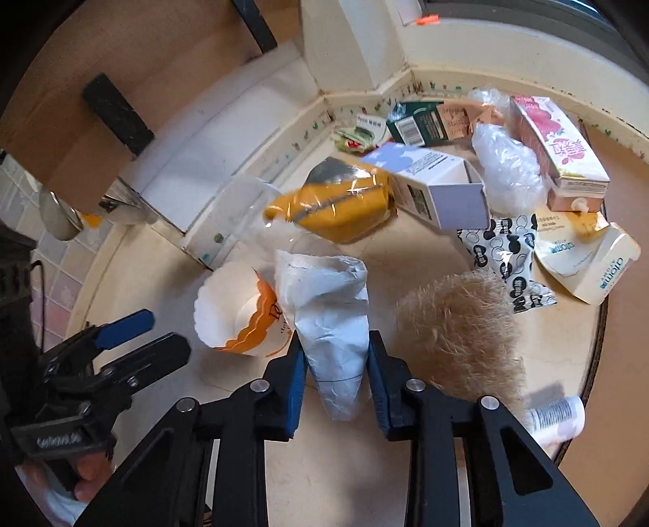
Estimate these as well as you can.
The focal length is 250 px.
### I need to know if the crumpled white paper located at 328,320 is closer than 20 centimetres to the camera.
Yes

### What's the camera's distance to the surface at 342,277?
Approx. 10.3 centimetres

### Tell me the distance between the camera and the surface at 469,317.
Approx. 9.9 centimetres

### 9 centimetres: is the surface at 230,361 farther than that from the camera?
Yes

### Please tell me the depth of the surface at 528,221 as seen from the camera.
Approx. 13.2 centimetres

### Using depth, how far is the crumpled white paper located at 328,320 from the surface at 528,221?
Approx. 15.1 centimetres

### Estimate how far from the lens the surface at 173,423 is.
Approx. 5.8 centimetres

